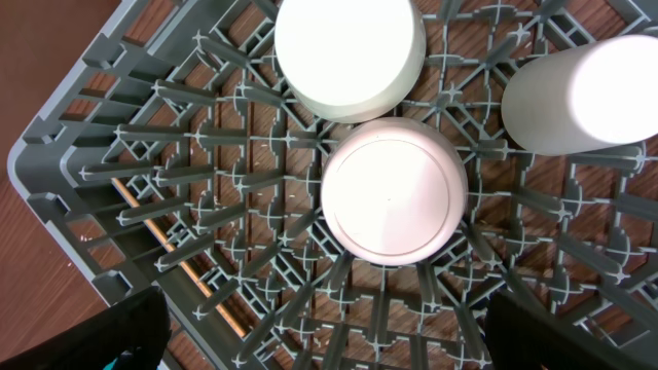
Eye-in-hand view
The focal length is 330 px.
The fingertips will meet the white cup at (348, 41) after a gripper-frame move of 1.4 cm right, 6.5 cm up and 17.5 cm forward.
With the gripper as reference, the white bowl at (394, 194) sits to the right.
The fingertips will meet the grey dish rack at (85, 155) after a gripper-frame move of 25.5 cm left, 4.7 cm down and 25.6 cm forward.
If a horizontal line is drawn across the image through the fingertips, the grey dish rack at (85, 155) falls above it.
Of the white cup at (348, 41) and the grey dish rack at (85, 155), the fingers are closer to the white cup.
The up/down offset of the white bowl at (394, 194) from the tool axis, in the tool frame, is 3.1 cm down.
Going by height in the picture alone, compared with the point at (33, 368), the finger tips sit higher.
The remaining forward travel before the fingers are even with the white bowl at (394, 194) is 13.5 cm.
